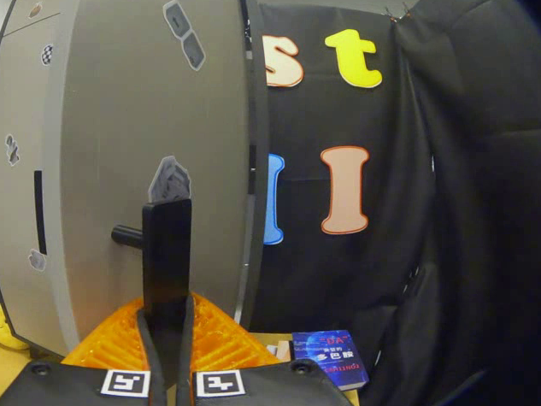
Operator: Tell me how far into the scene point (375,203) sits, measured from the camera. Answer in a sentence.
Robot: It's about 93.0cm away.
Operator: Tell me how far into the scene point (125,14) sits, measured from the camera. Answer in a sentence.
Robot: It's about 12.2cm away.
Operator: Tell me how far into the scene point (106,219) sits, measured from the camera. Answer in a sentence.
Robot: It's about 13.4cm away.
